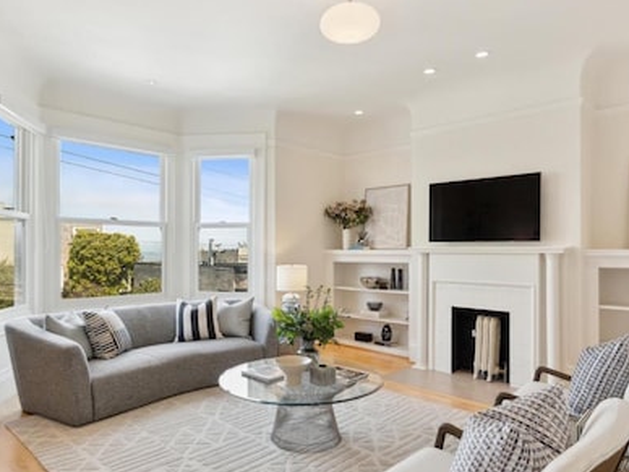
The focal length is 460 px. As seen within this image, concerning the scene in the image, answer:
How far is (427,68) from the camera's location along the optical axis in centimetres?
426

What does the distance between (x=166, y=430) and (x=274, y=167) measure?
324cm

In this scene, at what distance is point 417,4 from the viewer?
314 cm

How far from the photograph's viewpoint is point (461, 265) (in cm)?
464

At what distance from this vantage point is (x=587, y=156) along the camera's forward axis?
4.16 m

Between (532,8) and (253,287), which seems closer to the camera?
(532,8)

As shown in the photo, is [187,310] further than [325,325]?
Yes

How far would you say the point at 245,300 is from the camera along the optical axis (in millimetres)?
4659

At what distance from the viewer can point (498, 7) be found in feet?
10.5

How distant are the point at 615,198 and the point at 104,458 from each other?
4524 millimetres

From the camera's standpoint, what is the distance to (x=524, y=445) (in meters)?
1.20

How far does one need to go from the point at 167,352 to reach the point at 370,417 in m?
1.75

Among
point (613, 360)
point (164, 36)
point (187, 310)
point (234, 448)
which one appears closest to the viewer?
point (613, 360)

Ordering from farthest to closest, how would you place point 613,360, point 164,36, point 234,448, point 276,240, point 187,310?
1. point 276,240
2. point 187,310
3. point 164,36
4. point 234,448
5. point 613,360

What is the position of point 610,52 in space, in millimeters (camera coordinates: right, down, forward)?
(2458, -1521, 3915)

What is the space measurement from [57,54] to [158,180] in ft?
5.84

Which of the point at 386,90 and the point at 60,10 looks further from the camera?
the point at 386,90

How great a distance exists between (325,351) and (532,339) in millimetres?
2411

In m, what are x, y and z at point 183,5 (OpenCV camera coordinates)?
(-0.89, -1.56, 3.15)

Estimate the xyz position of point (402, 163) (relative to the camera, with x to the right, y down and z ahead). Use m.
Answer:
(1.08, -0.89, 5.70)

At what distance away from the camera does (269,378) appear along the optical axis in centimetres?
301

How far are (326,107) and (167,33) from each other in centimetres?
227

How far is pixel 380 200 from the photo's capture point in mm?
5808
